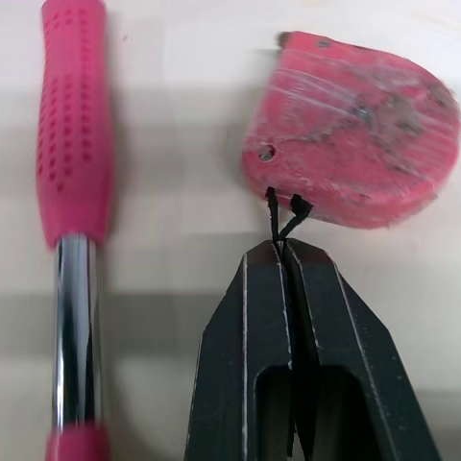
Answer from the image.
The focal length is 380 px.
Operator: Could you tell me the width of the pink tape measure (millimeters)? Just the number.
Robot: 53
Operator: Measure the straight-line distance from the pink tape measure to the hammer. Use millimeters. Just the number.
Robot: 78
